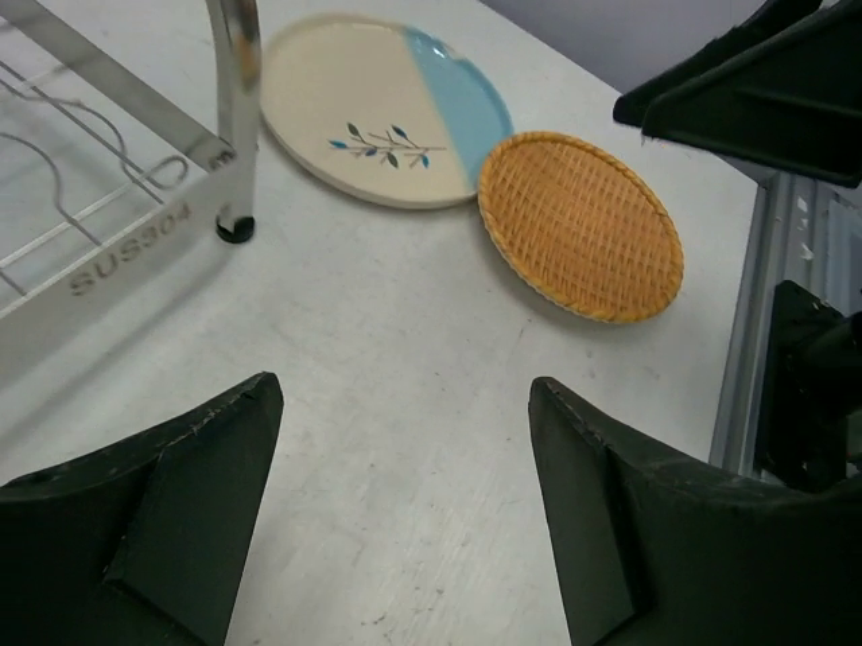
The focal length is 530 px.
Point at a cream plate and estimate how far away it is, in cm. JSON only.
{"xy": [375, 106], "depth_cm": 41.1}
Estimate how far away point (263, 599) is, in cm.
24.1
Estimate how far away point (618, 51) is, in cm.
57.2
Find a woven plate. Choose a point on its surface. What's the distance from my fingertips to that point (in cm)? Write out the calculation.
Where the fingertips would meet: pixel (401, 387), depth ≈ 14.9 cm
Woven plate: pixel (575, 222), depth ≈ 42.1 cm
Forward = object depth − fingertip depth = 42.1 − 14.9 = 27.2 cm
Right of the fingertips ≈ 12.9 cm
Down from the fingertips ≈ -10.1 cm
Distance = √(forward² + right² + down²) = √(27.2² + 12.9² + (-10.1)²) = 31.8 cm
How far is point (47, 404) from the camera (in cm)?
25.1
